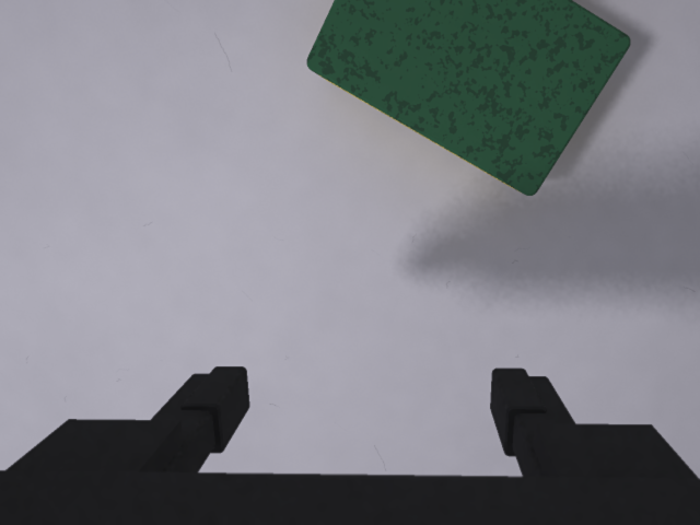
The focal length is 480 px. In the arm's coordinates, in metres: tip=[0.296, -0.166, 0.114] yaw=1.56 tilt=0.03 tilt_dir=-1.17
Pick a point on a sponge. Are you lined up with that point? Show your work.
Sponge: at (475, 73)
Where the gripper would land: (389, 286)
Gap right in the picture ≈ 0.032 m
Gap up in the picture ≈ 0.087 m
Picture right, in the arm's axes = (cos(yaw), sin(yaw)) = (cos(1.56), sin(1.56)) = (0.011, 1.000)
Picture up, in the arm's axes = (-sin(yaw), cos(yaw)) = (-1.000, 0.011)
Move = gap right · picture right + gap up · picture up = 0.032 · (0.011, 1.000) + 0.087 · (-1.000, 0.011) = (-0.087, 0.033) m
New position = tip + move = (0.296, -0.166) + (-0.087, 0.033) = (0.209, -0.133) m
Length of the move = √((-0.087)² + 0.033²) = 0.093 m
Lined up (within 0.02 m)? 0.093 ≥ 0.02, so no
